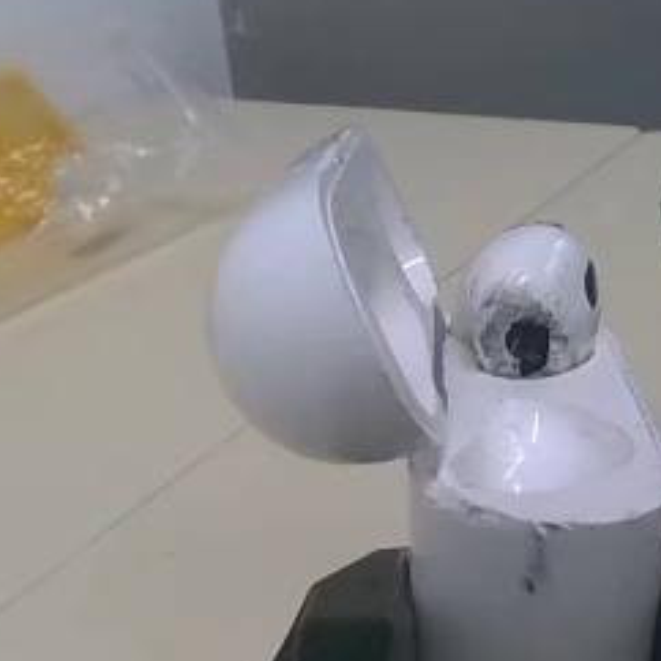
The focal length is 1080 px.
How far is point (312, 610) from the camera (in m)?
0.085
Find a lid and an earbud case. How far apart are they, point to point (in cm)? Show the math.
Lid: at (318, 293), depth ~ 7.2 cm
Earbud case: at (533, 525), depth ~ 7.4 cm
Offset across the image ~ 2.1 cm
Depth offset = 7.4 - 7.2 = 0.2 cm
Total distance = sqrt(offset across the image**2 + depth offset**2) = sqrt(2.1**2 + 0.2**2) = 2.1 cm
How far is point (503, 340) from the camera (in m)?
0.080
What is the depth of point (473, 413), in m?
0.079
